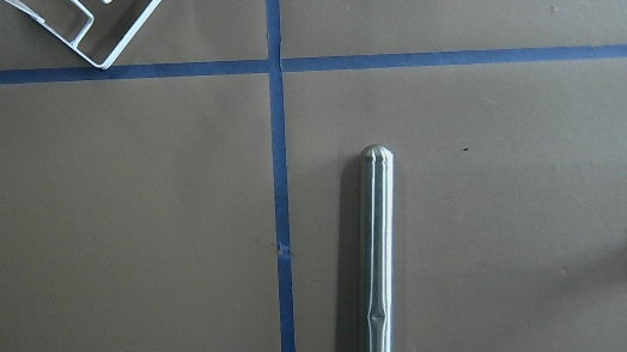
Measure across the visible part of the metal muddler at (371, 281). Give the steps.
Actual span ≈ 2.2 cm
Edge pixels: (359, 281), (391, 281)
Span in pixels = 391 - 359 = 32 px
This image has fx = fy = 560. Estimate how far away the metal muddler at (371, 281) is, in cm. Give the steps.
Depth = focal length × actual span / span in pixels = 560 × 2.2 / 32 = 38.5 cm
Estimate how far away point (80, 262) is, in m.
0.40
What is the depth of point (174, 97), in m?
0.40
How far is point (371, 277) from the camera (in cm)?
38.9
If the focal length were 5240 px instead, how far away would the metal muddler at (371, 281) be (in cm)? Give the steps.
Depth = focal length × actual span / span in pixels = 5240 × 2.2 / 32 = 360.3 cm
